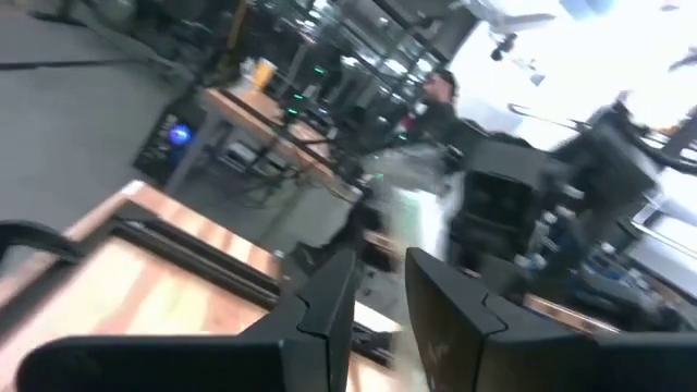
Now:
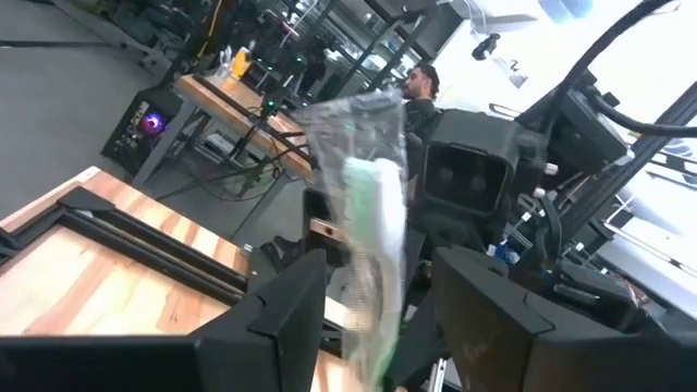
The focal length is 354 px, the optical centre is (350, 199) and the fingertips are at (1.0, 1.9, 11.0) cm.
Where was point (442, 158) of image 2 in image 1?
[479, 184]
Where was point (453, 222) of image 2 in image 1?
[489, 236]
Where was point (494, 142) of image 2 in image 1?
[524, 171]
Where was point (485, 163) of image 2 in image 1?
[515, 189]
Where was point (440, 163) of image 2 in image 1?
[477, 188]
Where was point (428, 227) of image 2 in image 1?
[467, 240]
